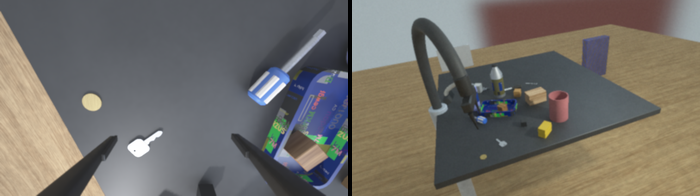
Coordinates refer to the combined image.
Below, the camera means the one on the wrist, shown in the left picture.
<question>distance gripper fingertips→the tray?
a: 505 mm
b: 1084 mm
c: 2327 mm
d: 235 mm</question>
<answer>d: 235 mm</answer>
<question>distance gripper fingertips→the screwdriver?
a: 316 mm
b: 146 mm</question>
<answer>b: 146 mm</answer>
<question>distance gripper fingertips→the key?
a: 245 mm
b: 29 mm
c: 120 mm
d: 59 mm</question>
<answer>c: 120 mm</answer>
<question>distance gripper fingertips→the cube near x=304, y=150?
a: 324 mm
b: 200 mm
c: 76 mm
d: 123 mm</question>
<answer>b: 200 mm</answer>
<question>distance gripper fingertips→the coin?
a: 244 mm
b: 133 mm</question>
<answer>b: 133 mm</answer>
